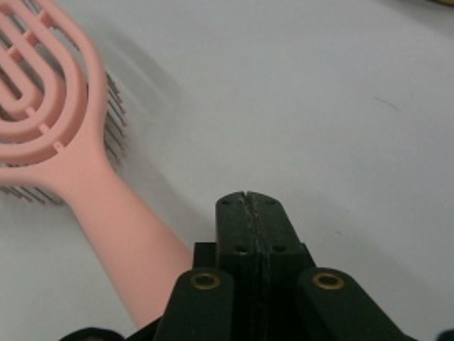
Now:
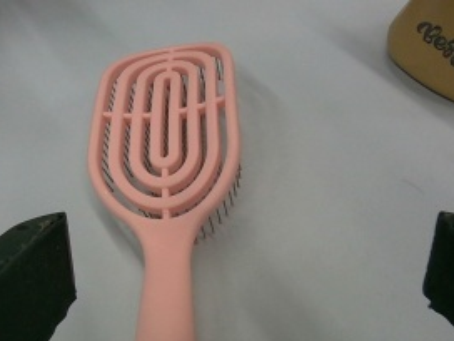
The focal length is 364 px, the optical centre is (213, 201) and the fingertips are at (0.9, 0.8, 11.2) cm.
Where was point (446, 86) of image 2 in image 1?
out of view
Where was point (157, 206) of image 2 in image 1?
[44, 145]
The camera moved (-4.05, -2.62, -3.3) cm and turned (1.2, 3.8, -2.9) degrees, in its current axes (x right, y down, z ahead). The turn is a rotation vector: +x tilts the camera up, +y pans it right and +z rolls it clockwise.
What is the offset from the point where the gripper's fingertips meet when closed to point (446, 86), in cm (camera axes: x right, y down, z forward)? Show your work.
Match in image 1: out of view, so can't triangulate
Depth: about 20.5 cm
Right of the camera: about 13.3 cm
Down from the camera: about -6.6 cm
From the fingertips = (right, down, depth) - fingertips = (13.3, -6.6, 20.5) - (0.9, 0.8, 11.2) = (12.4, -7.4, 9.3) cm
Would the fingertips close on that exact spot? no
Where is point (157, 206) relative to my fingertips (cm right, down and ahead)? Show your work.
Match in image 1: (44, 145)
Lens distortion: small
Without the rotation = (44, 145) rotated by (-1.2, -3.8, 2.9) degrees = (17, 142)
Shift in x = 17 - 157 = -140 px
Pixels from centre = 17 - 213 = -196 px
Depth = (focal length * move right - pixels from centre * move ahead) / shift = (364 * (-4.05) - (-196) * (-3.3)) / (-140) = (-1474.2 - 646.8) / (-140) = -2121 / (-140) = 15.2 cm
Right of the camera = (x - centre x) * depth / focal length = (157 - 213) * 15.2 / 364 = -2.3 cm
Down from the camera = (y - centre y) * depth / focal length = (206 - 201) * 15.2 / 364 = 0.2 cm
From the fingertips = (right, down, depth) - fingertips = (-2.3, 0.2, 15.2) - (0.9, 0.8, 11.2) = (-3.2, -0.6, 4.0) cm
Would the fingertips close on that exact spot? no
